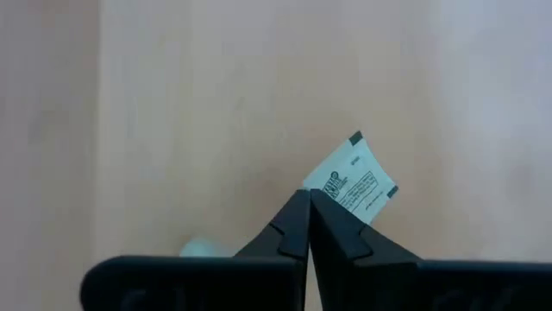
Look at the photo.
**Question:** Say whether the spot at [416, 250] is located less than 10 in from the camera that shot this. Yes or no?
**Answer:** yes

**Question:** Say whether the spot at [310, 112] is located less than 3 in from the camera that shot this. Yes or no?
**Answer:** no

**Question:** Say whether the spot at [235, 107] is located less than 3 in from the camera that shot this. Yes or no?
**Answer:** no

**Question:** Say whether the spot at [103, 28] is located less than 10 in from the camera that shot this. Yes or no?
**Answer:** yes

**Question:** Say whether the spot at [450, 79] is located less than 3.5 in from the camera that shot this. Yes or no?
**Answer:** no

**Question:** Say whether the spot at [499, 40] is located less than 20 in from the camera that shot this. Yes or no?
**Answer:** yes

